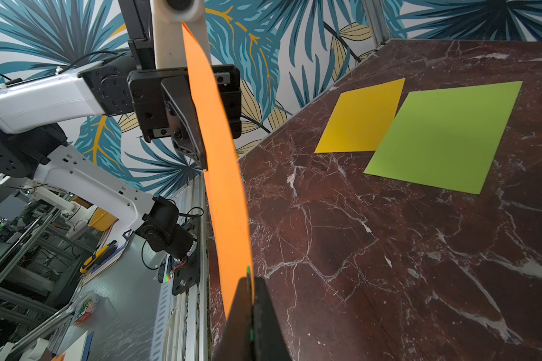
the lime green document at <436, 149> horizontal side vs hand - right
the lime green document at <436, 149> approach depth from fingertips - 258 mm
